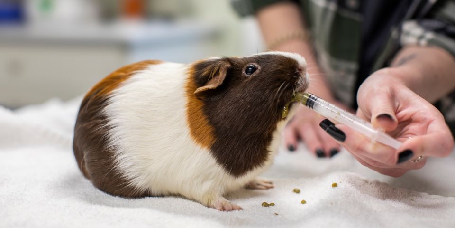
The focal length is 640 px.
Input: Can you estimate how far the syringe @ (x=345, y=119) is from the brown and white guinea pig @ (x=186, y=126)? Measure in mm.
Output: 129 mm.
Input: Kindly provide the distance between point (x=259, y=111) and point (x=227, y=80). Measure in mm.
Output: 38 mm.
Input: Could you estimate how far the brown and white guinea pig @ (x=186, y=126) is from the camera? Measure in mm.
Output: 526 mm.
